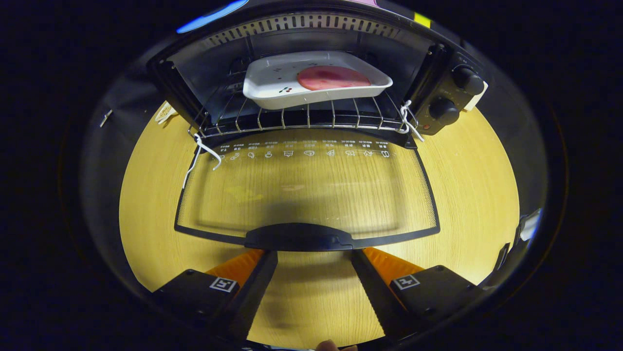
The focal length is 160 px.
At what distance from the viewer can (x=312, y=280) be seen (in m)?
0.14

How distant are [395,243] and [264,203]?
0.518ft

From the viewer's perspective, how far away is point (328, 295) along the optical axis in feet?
0.43

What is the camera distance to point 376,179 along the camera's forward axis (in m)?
0.18

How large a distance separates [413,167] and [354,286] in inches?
7.25

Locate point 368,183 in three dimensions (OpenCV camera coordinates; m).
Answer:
(0.060, 0.001, 0.176)

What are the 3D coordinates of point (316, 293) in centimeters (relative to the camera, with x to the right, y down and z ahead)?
(0.1, 13.7, 13.2)

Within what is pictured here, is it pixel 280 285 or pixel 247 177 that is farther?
pixel 247 177

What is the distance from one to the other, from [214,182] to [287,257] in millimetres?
137

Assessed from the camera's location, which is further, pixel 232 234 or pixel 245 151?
pixel 245 151

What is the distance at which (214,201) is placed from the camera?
0.544 ft

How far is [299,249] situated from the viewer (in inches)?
4.65

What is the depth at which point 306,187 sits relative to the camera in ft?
0.57

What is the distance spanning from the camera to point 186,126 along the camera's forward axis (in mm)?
218

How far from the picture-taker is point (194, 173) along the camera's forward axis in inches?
7.03

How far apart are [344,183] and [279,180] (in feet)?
0.24

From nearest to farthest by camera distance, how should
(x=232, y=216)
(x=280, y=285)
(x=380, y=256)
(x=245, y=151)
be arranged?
(x=380, y=256), (x=280, y=285), (x=232, y=216), (x=245, y=151)
